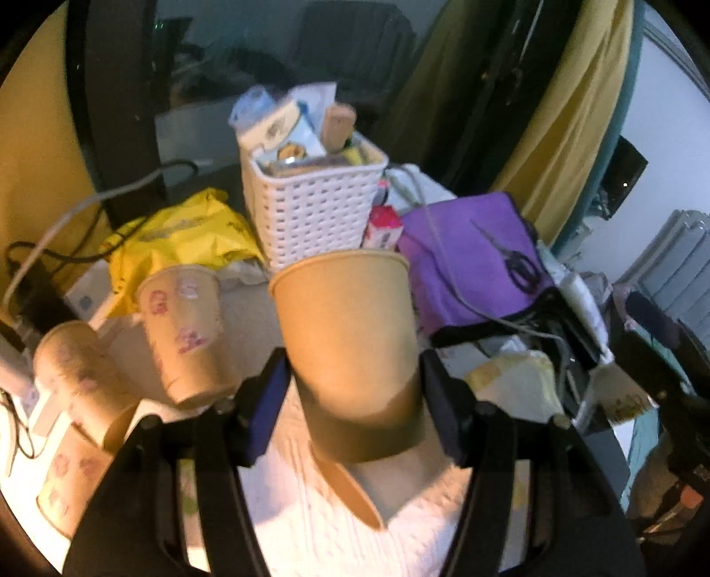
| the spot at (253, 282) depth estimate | 236 mm. |
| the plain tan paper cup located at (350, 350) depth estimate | 98 mm. |
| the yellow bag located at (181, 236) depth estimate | 177 mm. |
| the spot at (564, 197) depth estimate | 722 mm. |
